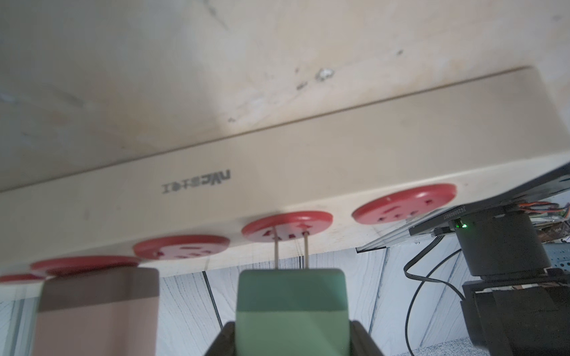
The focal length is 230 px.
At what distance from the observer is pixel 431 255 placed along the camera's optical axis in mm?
512

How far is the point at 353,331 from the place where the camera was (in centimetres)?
8.0

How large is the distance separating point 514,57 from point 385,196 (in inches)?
1.95

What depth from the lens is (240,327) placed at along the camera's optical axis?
73mm

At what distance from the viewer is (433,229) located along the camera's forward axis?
0.30 meters

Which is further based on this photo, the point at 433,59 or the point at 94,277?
the point at 94,277

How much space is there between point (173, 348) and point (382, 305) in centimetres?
49.8

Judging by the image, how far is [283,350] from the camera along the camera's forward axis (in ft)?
0.23

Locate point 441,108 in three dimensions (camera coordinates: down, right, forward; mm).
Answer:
(-20, 49, 72)

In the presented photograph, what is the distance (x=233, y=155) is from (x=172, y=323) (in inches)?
20.85

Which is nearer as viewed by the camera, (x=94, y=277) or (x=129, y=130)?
(x=129, y=130)

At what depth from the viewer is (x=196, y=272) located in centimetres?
48.2

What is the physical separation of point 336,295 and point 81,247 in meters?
0.09

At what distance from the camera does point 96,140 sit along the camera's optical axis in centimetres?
7.2

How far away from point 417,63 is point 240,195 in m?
0.06

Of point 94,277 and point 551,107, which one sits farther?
point 94,277

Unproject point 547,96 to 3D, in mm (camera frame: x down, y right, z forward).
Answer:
(-23, 79, 70)

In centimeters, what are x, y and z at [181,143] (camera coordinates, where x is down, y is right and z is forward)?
(-1.1, -3.6, 7.9)

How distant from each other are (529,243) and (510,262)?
2.4cm

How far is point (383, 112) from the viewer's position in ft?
0.24

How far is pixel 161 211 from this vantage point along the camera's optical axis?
7.6 centimetres
